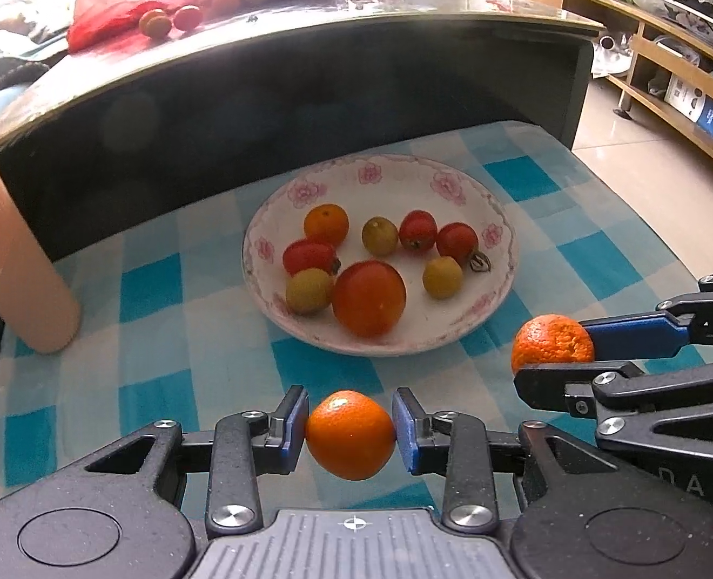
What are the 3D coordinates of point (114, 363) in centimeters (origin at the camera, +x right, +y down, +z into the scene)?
(-16.7, 5.0, 24.1)

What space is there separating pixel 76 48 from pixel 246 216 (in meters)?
0.533

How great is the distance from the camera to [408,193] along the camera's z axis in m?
0.310

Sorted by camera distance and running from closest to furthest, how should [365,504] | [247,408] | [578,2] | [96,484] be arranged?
[96,484] < [365,504] < [247,408] < [578,2]

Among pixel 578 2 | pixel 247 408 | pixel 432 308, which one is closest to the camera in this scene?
pixel 247 408

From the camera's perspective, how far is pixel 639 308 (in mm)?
242

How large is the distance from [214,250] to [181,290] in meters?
0.043

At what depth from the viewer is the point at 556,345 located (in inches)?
5.58

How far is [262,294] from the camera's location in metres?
0.235

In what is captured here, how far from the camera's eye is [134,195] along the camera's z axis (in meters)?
0.303

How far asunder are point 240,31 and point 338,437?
0.949 feet

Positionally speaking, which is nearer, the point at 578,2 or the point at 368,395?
the point at 368,395

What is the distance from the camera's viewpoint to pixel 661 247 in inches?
10.87

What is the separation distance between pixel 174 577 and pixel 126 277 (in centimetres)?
30.2

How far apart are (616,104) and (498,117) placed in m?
1.178

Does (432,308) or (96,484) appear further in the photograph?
(432,308)

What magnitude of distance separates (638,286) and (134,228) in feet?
1.397

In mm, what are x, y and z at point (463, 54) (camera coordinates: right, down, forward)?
(95, -210, 308)

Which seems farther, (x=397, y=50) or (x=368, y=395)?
(x=397, y=50)

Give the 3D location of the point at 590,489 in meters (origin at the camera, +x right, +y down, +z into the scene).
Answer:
(0.045, 0.038, 0.062)

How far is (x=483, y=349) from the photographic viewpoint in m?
0.237

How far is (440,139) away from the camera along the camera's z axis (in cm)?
36.6

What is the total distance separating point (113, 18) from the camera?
0.463 meters
